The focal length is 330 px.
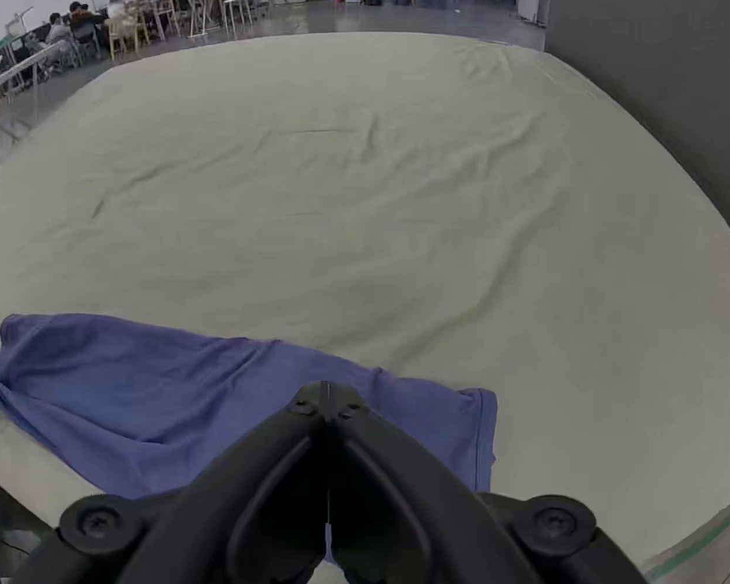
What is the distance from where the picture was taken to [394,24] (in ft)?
11.198

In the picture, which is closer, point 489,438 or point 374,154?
point 489,438

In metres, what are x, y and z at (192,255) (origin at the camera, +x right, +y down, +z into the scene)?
(-0.197, -0.039, 0.343)

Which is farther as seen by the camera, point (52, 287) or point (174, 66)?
point (174, 66)

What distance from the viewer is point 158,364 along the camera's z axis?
0.863ft

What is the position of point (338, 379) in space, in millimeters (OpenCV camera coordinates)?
(-21, 71, 265)

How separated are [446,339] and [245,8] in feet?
18.253

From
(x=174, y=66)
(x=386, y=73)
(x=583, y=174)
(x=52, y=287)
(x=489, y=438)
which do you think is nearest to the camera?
(x=489, y=438)

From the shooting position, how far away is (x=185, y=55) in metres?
0.918

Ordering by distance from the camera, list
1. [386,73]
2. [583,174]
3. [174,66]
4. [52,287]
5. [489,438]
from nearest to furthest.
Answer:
[489,438] → [52,287] → [583,174] → [386,73] → [174,66]

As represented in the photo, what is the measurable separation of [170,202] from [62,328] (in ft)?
0.749

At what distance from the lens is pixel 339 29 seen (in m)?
3.168

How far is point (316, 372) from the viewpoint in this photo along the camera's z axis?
0.267 meters

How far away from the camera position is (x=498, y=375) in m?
0.277

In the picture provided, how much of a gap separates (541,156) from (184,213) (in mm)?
557

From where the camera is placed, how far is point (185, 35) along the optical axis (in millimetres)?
3508

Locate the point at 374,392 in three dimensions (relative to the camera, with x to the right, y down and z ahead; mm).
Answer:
(9, 80, 259)

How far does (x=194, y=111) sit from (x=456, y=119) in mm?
542

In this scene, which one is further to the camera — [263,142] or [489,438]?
[263,142]

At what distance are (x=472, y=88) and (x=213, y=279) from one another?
0.678m

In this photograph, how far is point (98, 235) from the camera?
35.7 cm

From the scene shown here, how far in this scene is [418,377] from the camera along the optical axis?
276 millimetres

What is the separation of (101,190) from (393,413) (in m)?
0.553
